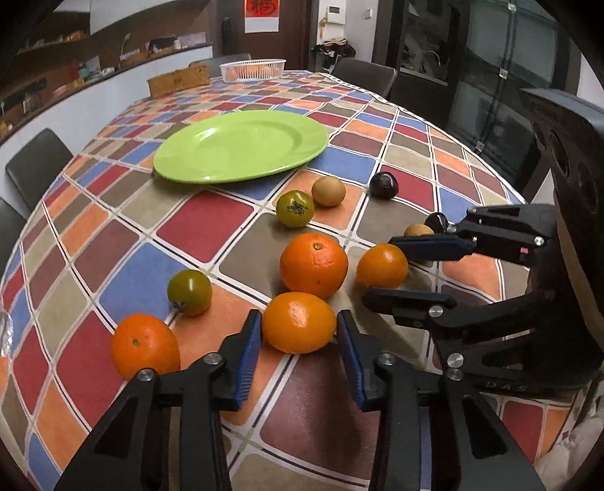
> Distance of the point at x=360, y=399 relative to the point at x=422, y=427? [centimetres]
7.1 centimetres.
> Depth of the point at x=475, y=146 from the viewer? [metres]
0.948 metres.
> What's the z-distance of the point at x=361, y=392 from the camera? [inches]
2.6 inches.
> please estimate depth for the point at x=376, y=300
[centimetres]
12.4 centimetres.
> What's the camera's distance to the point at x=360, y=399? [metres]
0.066 metres.
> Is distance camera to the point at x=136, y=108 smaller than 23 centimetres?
No.
